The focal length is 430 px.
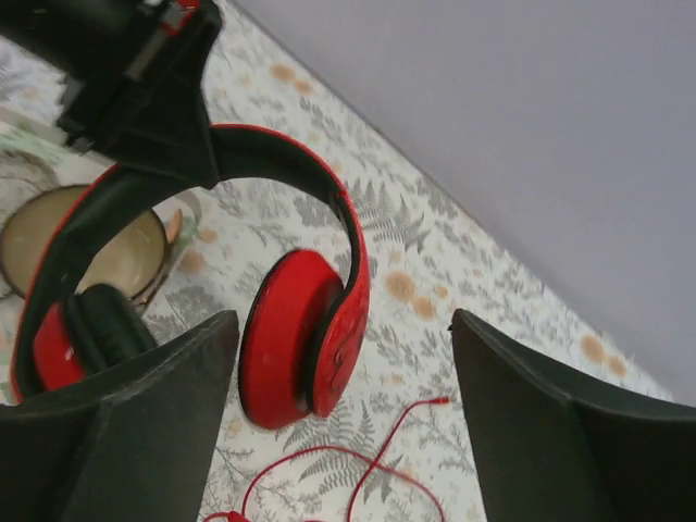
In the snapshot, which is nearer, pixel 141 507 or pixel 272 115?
pixel 141 507

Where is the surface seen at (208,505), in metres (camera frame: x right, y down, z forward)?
(-0.122, 0.208, 0.367)

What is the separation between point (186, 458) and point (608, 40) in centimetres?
53.5

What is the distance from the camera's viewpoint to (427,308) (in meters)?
0.537

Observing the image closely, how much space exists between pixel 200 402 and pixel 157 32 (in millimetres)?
170

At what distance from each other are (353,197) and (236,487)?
0.374 metres

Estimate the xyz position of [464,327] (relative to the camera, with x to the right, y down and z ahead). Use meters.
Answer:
(0.036, 0.019, 0.131)

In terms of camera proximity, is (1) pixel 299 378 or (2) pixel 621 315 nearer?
(1) pixel 299 378

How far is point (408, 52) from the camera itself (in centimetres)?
59.0

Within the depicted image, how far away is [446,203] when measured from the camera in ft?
2.086

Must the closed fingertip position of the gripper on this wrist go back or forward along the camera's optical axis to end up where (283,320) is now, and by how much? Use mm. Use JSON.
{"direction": "forward", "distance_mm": 22}

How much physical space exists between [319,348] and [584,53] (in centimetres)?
47.1

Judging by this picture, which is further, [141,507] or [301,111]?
[301,111]

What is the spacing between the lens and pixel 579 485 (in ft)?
0.218

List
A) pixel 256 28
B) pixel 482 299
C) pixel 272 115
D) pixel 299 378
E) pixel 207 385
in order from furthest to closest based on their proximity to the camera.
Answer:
pixel 256 28, pixel 272 115, pixel 482 299, pixel 299 378, pixel 207 385

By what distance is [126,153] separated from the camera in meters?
0.236

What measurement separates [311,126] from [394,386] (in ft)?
1.264

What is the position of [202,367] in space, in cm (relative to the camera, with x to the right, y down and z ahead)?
(-3.8, 2.6, 11.1)

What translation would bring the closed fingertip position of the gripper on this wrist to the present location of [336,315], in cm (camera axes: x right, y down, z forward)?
(-0.4, 0.2, 3.1)

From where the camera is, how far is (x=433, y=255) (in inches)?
22.85

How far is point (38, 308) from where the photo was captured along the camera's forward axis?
21.4cm

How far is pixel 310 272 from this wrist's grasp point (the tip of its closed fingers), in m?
0.043

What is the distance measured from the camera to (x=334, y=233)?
0.546m

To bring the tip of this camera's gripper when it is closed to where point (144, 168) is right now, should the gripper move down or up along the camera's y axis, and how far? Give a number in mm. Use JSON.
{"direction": "up", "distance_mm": 76}

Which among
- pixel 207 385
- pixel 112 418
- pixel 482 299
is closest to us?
pixel 112 418

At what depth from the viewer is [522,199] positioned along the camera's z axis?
0.596 metres

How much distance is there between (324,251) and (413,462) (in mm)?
258
